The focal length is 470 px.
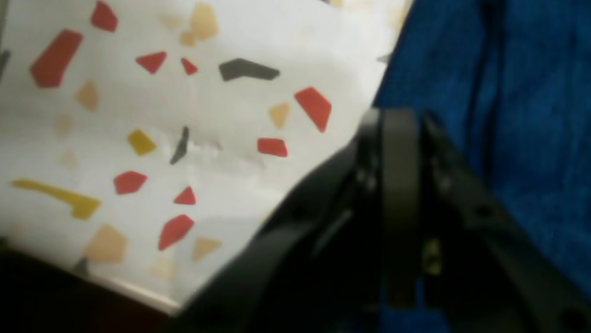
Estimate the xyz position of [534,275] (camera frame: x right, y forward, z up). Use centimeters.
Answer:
(3.6, 6.5, -1.7)

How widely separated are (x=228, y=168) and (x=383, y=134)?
0.228ft

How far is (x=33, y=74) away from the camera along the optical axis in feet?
0.572

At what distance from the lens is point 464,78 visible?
0.133 metres

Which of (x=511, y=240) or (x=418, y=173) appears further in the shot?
(x=418, y=173)

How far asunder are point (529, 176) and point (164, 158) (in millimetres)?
117

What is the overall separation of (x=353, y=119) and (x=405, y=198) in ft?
0.187

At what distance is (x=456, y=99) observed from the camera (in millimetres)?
134

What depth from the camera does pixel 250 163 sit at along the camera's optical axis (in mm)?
158

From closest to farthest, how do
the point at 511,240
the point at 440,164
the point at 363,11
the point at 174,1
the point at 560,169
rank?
the point at 511,240 → the point at 440,164 → the point at 560,169 → the point at 363,11 → the point at 174,1

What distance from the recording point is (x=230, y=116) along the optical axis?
16.0 cm

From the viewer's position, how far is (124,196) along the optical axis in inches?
6.34

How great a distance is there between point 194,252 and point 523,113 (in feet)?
0.344

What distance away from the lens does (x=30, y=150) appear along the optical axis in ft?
0.573

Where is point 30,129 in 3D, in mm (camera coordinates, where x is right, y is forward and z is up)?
(-86, 177, 12)

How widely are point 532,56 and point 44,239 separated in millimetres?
154

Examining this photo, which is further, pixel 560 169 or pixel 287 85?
pixel 287 85

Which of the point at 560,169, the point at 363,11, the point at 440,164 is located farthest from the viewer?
the point at 363,11

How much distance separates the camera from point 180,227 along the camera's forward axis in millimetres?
153

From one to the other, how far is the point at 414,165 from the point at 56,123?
131mm

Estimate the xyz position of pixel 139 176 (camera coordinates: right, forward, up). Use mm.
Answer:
(-49, 165, -3)

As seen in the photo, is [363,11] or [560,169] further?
[363,11]

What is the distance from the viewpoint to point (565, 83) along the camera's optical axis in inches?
4.75
